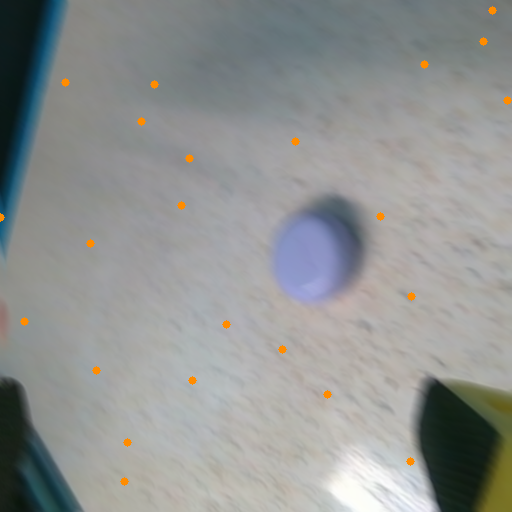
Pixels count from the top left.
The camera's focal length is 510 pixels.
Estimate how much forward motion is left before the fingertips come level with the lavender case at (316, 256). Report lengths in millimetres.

155 millimeters

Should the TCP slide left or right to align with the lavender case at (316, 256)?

right

